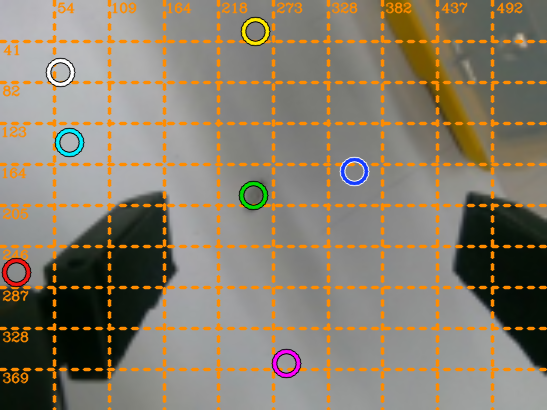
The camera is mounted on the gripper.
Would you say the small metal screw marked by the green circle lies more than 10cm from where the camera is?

Yes.

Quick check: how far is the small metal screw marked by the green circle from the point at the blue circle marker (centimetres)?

The actual distance between the small metal screw marked by the green circle and the point at the blue circle marker is close to 7cm.

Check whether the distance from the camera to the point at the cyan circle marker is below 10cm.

No.

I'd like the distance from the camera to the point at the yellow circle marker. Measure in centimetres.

In camera coordinates, the point at the yellow circle marker has a depth of 23cm.

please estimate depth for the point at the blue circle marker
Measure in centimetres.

Relative to the camera, the point at the blue circle marker sits at a depth of 25cm.

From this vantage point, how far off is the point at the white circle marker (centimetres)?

The camera is separated from the point at the white circle marker by 21cm.

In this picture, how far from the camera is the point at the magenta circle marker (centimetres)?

The photo places the point at the magenta circle marker at a depth of 25cm.

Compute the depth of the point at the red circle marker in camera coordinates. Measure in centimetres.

Relative to the camera, the point at the red circle marker sits at a depth of 21cm.

